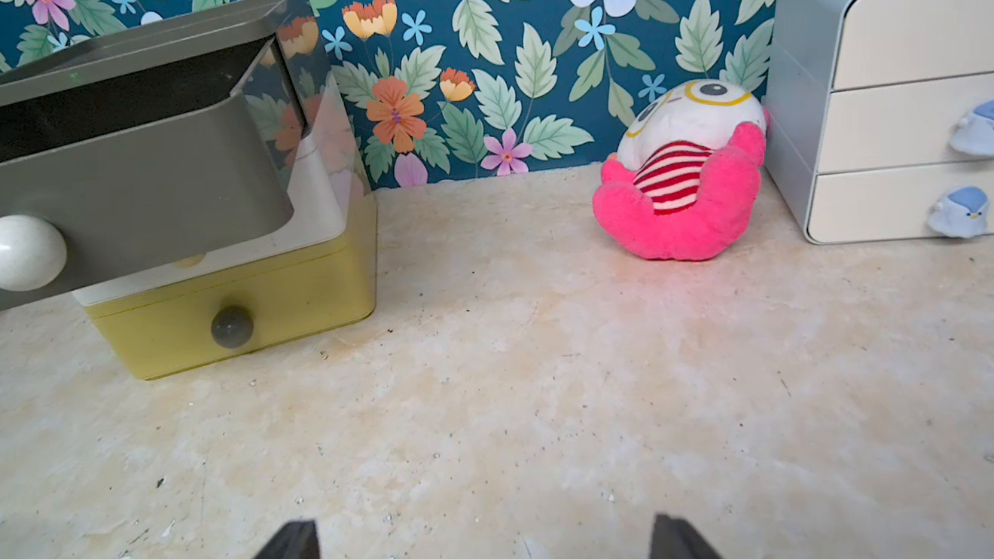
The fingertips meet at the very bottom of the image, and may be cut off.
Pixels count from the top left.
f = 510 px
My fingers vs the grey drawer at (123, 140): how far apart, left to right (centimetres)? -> left by 14.3 centimetres
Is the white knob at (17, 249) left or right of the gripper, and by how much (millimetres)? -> left by 182 millimetres
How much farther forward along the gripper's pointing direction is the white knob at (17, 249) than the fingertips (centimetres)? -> roughly 11.7 centimetres
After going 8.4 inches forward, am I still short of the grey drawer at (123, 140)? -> no
